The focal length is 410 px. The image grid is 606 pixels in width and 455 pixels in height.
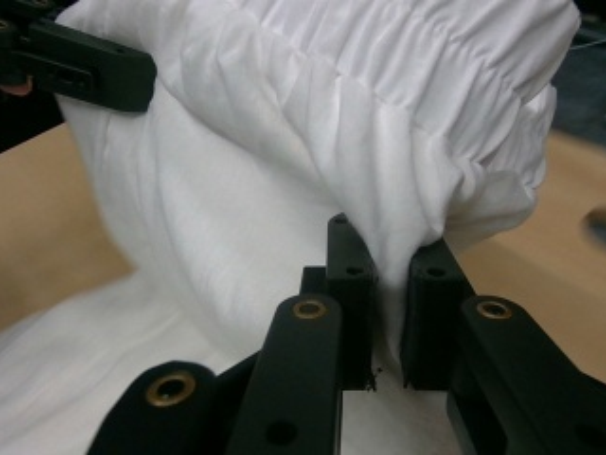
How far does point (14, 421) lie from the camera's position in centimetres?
26.6

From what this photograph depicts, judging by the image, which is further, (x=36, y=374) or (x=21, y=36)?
(x=36, y=374)

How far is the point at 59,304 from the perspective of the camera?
325mm

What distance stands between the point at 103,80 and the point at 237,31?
0.068m

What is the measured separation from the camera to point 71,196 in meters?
0.420

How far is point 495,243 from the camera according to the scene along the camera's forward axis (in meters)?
0.303

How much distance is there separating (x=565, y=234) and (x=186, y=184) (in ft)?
0.935

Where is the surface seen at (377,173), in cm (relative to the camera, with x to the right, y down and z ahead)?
(1.6, -1.1, 8.6)

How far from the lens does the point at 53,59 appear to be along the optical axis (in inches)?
5.82

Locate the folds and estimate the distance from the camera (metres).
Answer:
[334, 122], 0.092 metres

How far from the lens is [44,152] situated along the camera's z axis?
48.4 centimetres

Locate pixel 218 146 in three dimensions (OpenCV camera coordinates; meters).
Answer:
(-0.027, -0.027, 0.138)

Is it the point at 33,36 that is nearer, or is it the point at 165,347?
the point at 33,36

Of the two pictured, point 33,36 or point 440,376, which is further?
point 33,36

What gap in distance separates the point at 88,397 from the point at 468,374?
0.880 feet

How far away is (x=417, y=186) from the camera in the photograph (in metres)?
0.086

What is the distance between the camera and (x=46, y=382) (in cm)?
27.9

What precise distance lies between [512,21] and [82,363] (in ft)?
1.006
